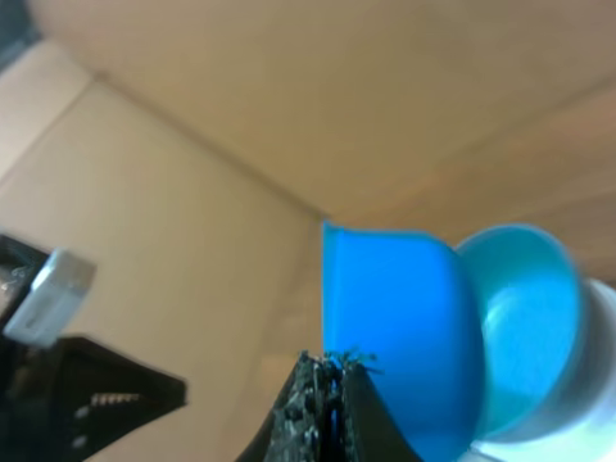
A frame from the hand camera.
1. Relative to the camera, is pixel 368,222 nearer than pixel 454,27?
No.
2. What distance separates pixel 588,377 from the camera?
Maybe 24.0 cm.
3. Can you tell how far pixel 131,85 is from the camera?
95.4 cm from the camera.
4. camera to pixel 427,186 distance pls
Maybe 72.6 cm.
5. How far back from pixel 168,34 is pixel 195,318 along the optical axis?
That's about 30.6 cm.
6. Between pixel 427,186 and pixel 195,318, how far is it?
Around 64.3 cm, point to point.
